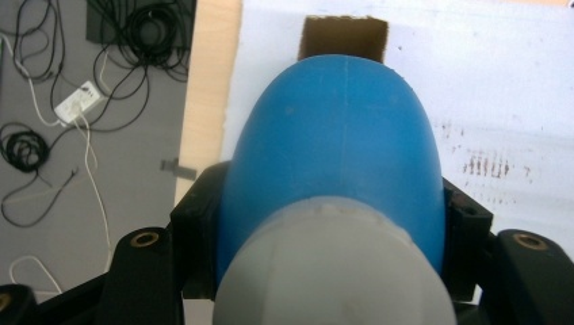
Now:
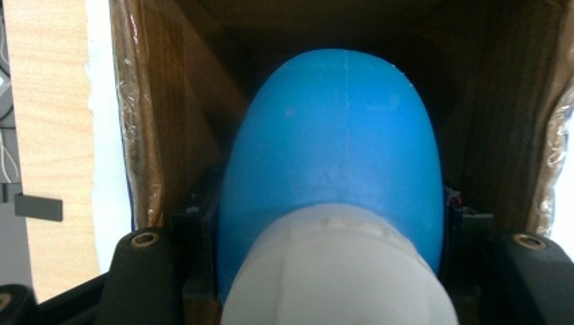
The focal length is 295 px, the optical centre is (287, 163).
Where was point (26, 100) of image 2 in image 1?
[190, 121]
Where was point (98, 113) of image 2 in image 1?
[226, 129]
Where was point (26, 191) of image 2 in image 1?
[180, 164]
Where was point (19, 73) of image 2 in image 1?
[189, 108]
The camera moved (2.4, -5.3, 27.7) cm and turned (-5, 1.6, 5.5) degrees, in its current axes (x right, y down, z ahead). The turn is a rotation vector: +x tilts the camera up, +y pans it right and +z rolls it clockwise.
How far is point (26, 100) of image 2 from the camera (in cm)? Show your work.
In image 1: (190, 121)
Lens distortion: small
Corrected for the turn = (190, 121) rotated by (5, -1.6, -5.5) degrees = (174, 104)
Shift in x = 174 − 26 = 148 px
Pixels from centre = 174 − 287 = -113 px
Depth = (focal length × move right − pixels from centre × move ahead) / shift = (295 × 2.4 − (-113) × 27.7) / 148 = (708 − (-3130.1)) / 148 = 3838.1 / 148 = 25.9 cm
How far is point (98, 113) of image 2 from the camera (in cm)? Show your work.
In image 1: (226, 129)
Lens distortion: small
Corrected for the turn = (226, 129) rotated by (5, -1.6, -5.5) degrees = (212, 109)
Shift in x = 212 − 98 = 114 px
Pixels from centre = 212 − 287 = -75 px
Depth = (focal length × move right − pixels from centre × move ahead) / shift = (295 × 2.4 − (-75) × 27.7) / 114 = (708 − (-2077.5)) / 114 = 2785.5 / 114 = 24.4 cm
